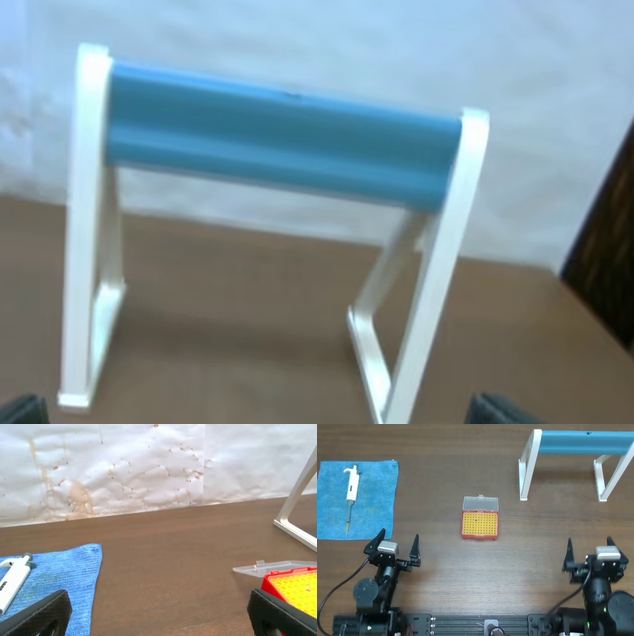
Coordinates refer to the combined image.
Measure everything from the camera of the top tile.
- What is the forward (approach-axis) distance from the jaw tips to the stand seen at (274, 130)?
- 11.2 in
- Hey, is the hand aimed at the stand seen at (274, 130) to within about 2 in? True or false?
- True
